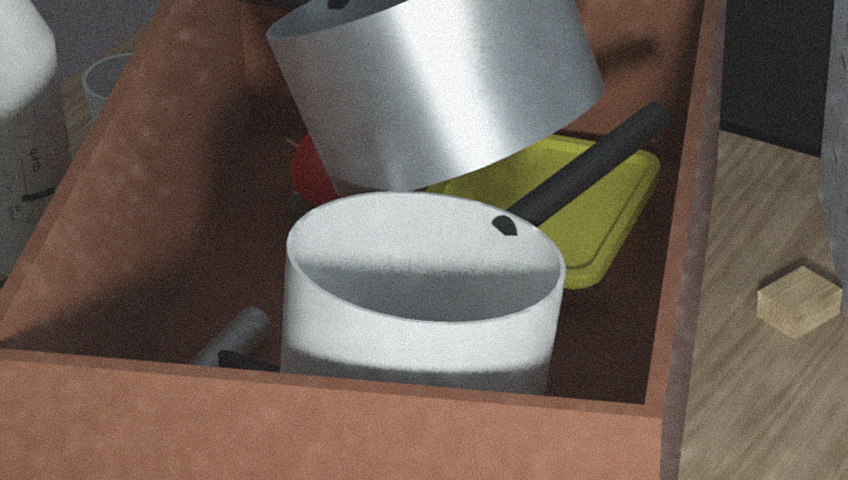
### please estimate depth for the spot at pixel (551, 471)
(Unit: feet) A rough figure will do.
The camera is 4 feet from the spot at pixel (551, 471).

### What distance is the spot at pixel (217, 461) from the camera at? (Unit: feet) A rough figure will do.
I'd say 4 feet.

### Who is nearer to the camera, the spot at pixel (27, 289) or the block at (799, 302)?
Should be the spot at pixel (27, 289).

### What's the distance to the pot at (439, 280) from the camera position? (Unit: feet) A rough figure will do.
Its depth is about 5 feet.

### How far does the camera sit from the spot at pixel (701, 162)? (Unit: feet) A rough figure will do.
It's about 5 feet away.

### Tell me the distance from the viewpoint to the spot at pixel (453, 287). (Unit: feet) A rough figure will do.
Around 5 feet.

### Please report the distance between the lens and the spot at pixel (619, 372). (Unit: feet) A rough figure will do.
5 feet from the camera.

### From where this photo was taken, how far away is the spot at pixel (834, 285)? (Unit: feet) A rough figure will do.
Maybe 5 feet.

